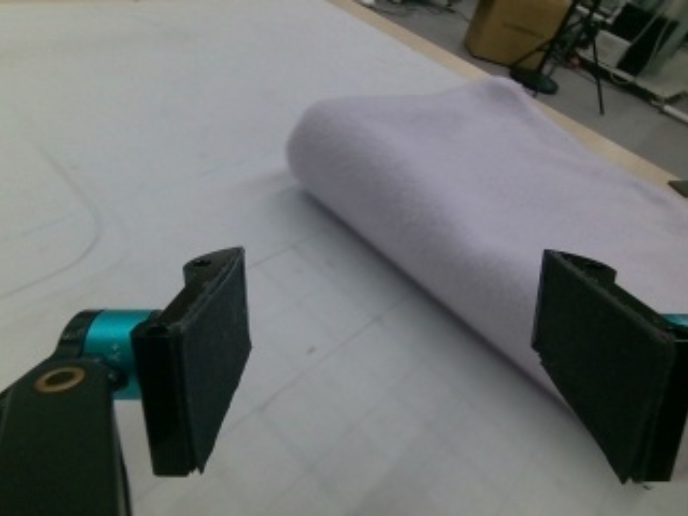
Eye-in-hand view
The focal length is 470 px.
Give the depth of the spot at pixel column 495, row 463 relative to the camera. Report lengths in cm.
approximately 15.0 cm
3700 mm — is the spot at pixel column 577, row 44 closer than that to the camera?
yes
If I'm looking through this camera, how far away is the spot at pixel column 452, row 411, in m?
approximately 0.160 m
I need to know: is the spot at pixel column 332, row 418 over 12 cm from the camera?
yes
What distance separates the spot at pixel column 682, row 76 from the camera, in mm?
approximately 3183 mm
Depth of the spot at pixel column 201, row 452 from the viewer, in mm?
approximately 74 mm
